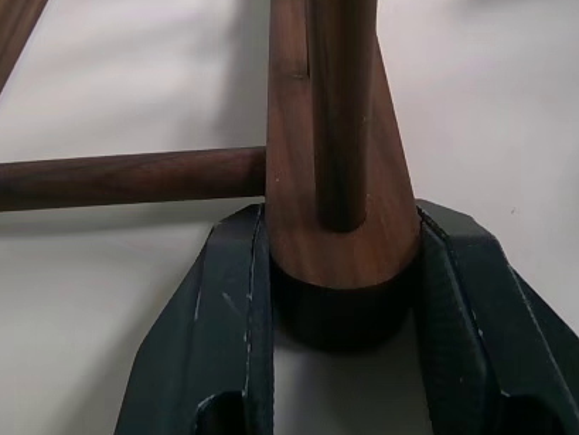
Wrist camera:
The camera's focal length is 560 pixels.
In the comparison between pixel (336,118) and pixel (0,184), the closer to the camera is pixel (336,118).
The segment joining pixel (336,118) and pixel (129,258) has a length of 56 millimetres.
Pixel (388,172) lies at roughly 93 millimetres from the camera.
